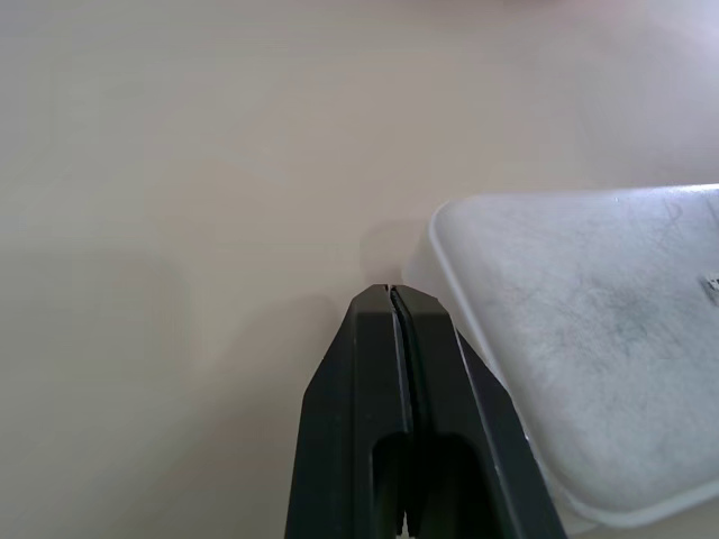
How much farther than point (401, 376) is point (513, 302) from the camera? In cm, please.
approximately 3.2 cm
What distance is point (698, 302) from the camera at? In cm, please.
approximately 11.2 cm
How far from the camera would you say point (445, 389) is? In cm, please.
approximately 6.3 cm
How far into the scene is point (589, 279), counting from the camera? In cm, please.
approximately 10.6 cm
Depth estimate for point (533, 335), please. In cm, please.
approximately 9.3 cm
